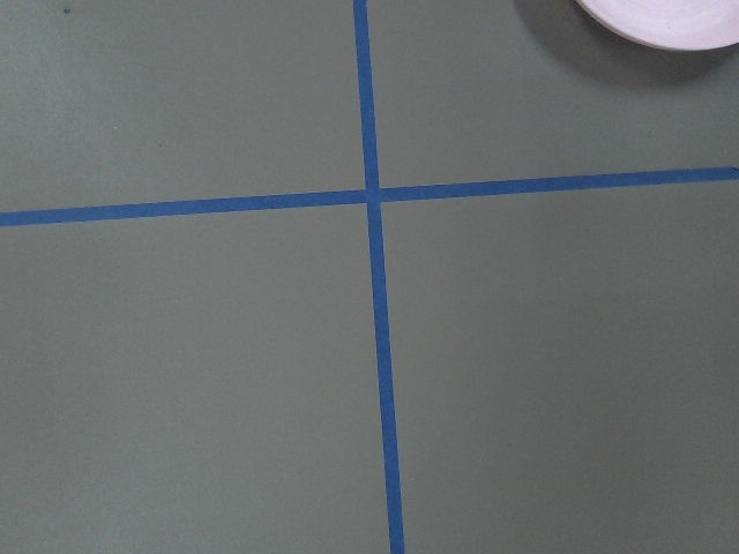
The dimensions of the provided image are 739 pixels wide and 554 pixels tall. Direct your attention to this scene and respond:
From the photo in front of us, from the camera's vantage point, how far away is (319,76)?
40.1cm

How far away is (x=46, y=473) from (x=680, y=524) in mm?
460

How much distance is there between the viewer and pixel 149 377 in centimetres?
38.8

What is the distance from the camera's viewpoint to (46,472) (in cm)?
38.4

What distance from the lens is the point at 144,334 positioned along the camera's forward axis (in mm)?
390

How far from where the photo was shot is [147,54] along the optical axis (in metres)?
0.400

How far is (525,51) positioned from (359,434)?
31.1 centimetres

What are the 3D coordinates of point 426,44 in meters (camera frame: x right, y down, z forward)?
(0.043, -0.177, 0.403)

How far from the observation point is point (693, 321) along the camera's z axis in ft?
1.294

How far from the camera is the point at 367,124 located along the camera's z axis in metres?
0.399

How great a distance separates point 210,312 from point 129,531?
16.6cm

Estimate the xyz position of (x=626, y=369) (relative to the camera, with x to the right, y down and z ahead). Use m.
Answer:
(0.188, 0.066, 0.392)

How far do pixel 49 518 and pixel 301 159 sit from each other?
31.7 centimetres

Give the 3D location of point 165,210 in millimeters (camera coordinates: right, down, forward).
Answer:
(-150, -51, 394)

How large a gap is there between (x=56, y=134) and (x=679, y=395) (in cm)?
49.8

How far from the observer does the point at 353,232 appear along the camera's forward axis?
1.296ft

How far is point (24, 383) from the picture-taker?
387 millimetres

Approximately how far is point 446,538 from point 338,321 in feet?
0.570
